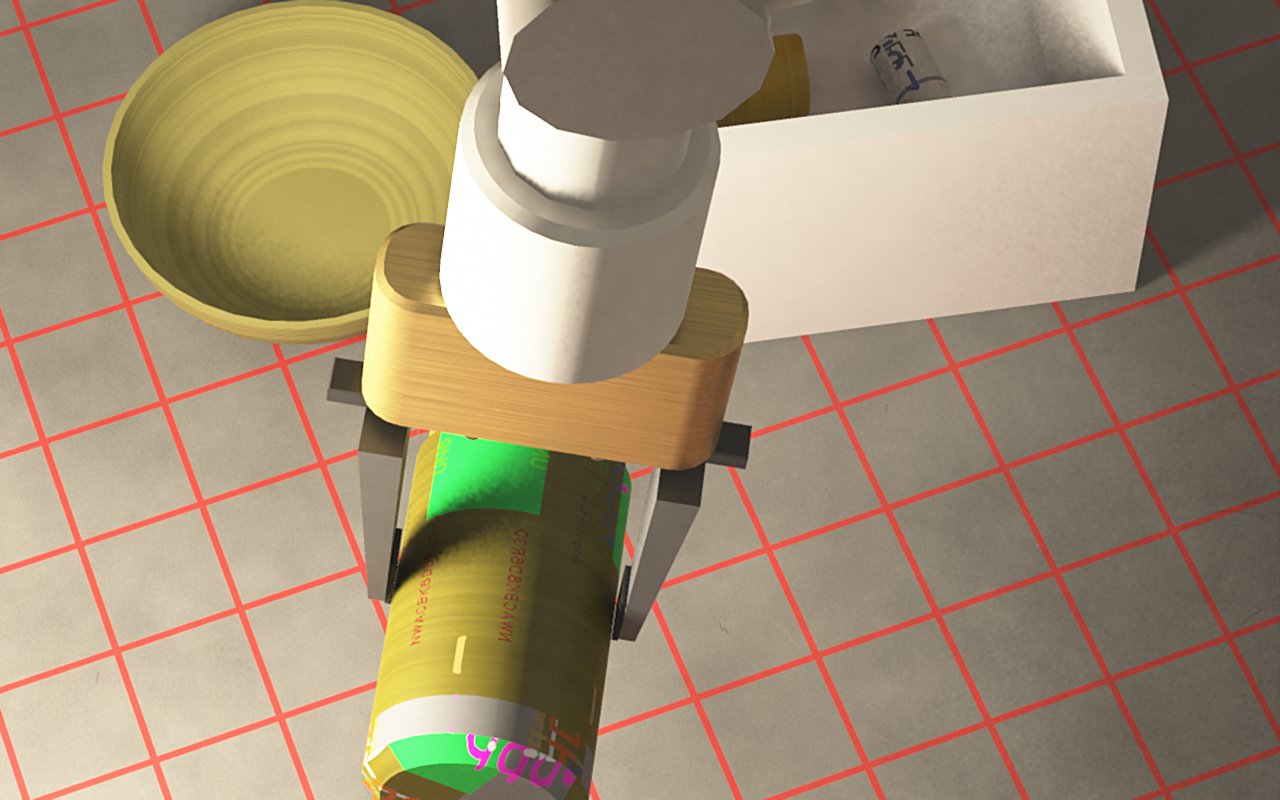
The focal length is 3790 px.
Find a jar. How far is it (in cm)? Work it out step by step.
Pixel: (498, 625)
Endpoints: (389, 613), (608, 648)
Apparent size = √((608 - 389)² + (648 - 613)²) = 222 px
Real size ≈ 6.3 cm
Depth = focal length × real size / apparent size = 3790 × 6.3 / 222 = 107.6 cm
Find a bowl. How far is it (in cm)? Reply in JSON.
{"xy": [284, 163], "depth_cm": 141.4}
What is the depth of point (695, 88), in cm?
84.7
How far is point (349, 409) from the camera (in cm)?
136.4
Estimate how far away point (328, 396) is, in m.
1.01
